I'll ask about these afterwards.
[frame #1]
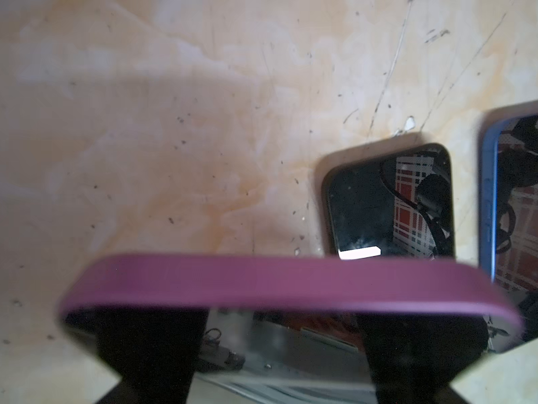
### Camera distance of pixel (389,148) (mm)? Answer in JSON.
{"estimate_mm": 120}

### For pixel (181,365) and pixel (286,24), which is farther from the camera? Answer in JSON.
{"estimate": "pixel (286,24)"}

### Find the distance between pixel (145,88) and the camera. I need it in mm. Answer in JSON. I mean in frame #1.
{"estimate_mm": 98}

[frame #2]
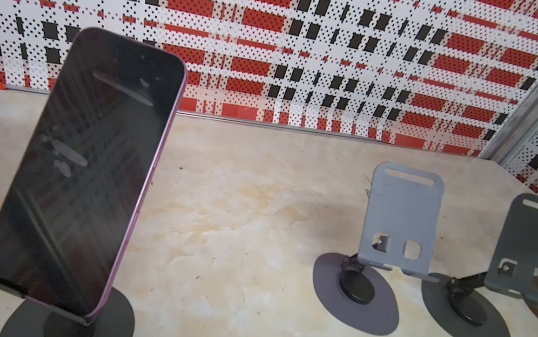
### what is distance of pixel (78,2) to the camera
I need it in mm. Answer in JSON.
{"estimate_mm": 419}

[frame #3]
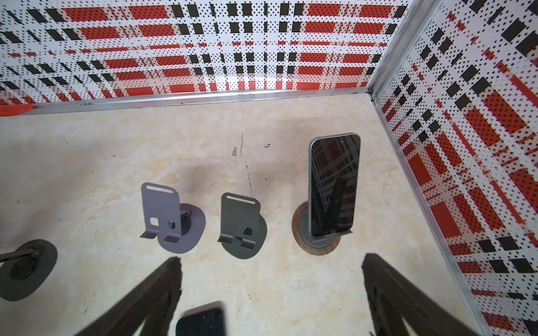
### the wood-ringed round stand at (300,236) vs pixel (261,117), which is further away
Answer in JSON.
{"estimate": "pixel (261,117)"}

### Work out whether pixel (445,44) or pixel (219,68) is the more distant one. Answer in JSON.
{"estimate": "pixel (219,68)"}

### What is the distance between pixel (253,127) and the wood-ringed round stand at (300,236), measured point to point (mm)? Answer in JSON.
{"estimate_mm": 259}

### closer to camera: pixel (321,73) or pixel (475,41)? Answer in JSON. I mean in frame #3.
{"estimate": "pixel (475,41)"}

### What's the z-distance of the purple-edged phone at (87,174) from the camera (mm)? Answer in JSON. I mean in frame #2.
{"estimate_mm": 159}

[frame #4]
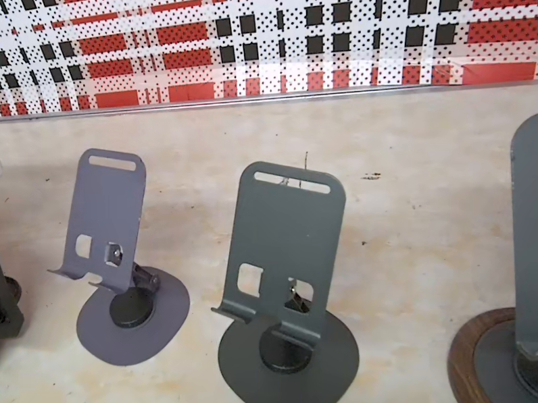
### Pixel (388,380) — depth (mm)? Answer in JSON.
{"estimate_mm": 283}

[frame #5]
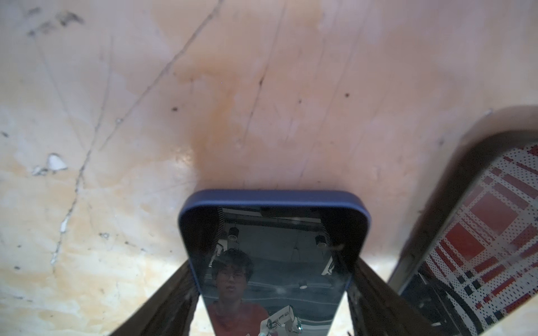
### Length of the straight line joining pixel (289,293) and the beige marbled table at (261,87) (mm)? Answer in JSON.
{"estimate_mm": 89}

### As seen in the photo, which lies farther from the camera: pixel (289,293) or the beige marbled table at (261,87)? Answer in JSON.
{"estimate": "pixel (289,293)"}

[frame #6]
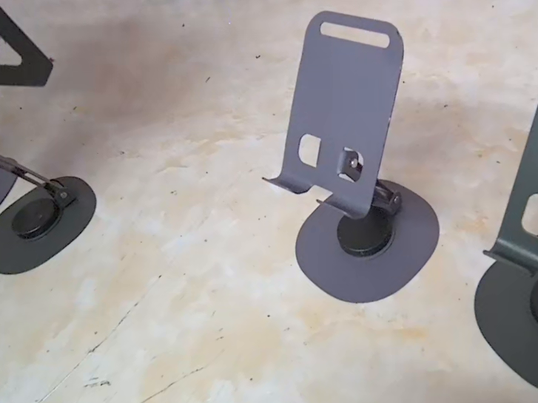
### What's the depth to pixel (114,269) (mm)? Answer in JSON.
{"estimate_mm": 349}

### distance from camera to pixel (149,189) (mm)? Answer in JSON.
{"estimate_mm": 392}

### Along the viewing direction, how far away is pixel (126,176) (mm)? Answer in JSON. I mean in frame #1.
{"estimate_mm": 102}

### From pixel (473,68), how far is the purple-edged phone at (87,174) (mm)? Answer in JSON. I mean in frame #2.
{"estimate_mm": 703}

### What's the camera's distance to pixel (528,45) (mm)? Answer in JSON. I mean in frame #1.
{"estimate_mm": 124}

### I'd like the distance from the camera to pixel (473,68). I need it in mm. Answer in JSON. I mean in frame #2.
{"estimate_mm": 667}

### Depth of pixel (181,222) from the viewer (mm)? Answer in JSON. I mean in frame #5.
{"estimate_mm": 69}

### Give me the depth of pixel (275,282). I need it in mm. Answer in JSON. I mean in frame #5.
{"estimate_mm": 89}

